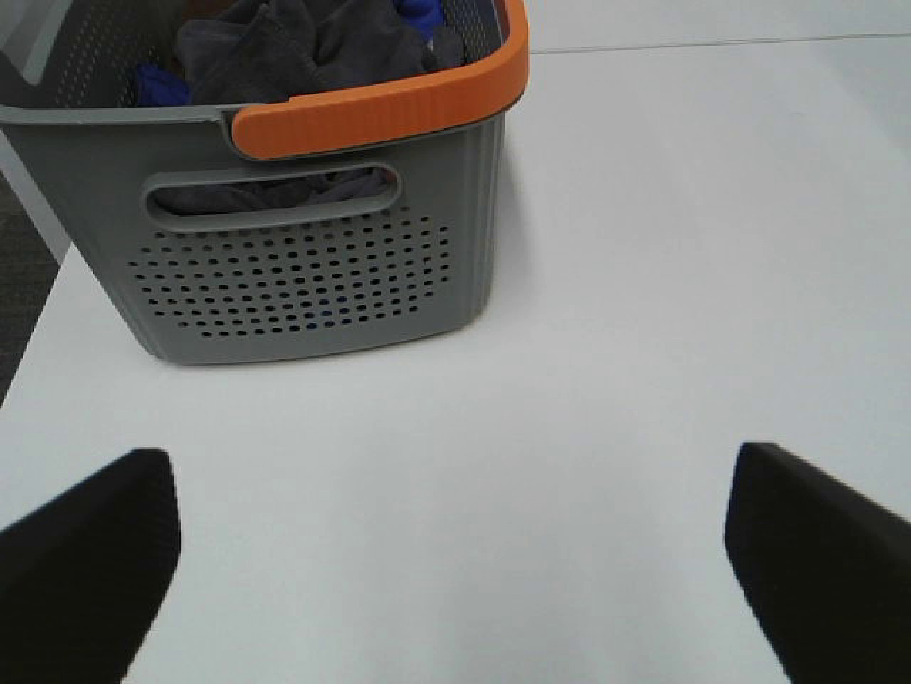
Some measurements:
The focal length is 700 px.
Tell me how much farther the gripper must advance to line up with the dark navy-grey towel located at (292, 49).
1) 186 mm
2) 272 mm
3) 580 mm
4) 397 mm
4) 397 mm
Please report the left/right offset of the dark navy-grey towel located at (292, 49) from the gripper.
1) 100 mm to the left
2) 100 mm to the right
1) 100 mm to the left
